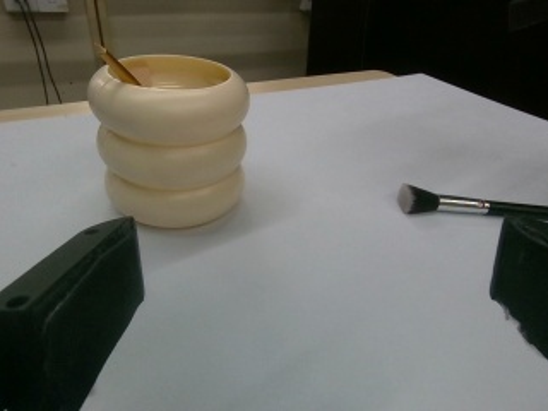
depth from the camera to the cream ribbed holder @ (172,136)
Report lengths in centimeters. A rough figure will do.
22
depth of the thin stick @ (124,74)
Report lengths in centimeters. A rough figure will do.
21
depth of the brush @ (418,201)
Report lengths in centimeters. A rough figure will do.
31
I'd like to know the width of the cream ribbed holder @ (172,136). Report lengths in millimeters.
95
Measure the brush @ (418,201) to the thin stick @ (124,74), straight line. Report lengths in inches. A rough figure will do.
9
